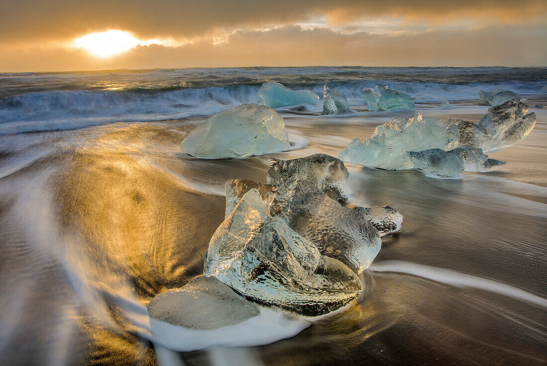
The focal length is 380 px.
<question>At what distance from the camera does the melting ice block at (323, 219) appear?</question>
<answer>1.48 meters</answer>
